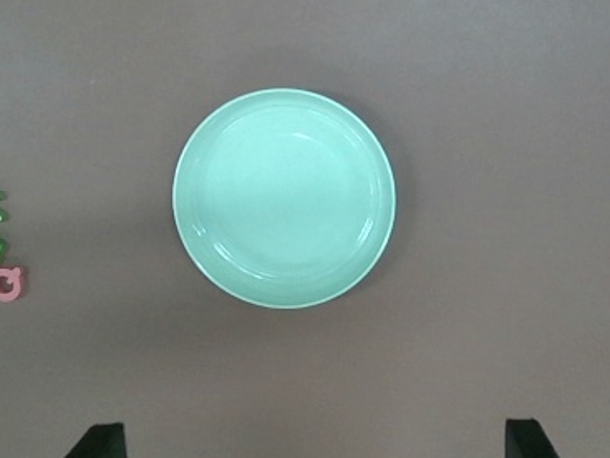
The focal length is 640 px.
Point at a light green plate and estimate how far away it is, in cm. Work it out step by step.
Position in the image: (282, 178)
Edge pixels: (173, 199), (395, 199)
Apparent span = 395 − 173 = 222 px
Real span ≈ 19.8 cm
Depth = focal length × real span / apparent span = 640 × 19.8 / 222 = 57.1 cm
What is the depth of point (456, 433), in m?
0.63
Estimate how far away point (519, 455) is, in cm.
13.3
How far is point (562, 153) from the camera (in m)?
0.59
